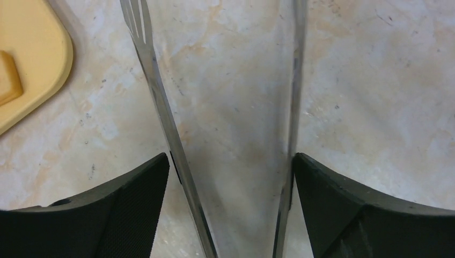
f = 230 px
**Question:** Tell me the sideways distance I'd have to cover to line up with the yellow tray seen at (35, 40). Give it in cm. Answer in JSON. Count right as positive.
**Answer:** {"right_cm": -14.7}

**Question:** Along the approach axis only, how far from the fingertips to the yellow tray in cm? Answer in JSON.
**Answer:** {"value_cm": 8.0}

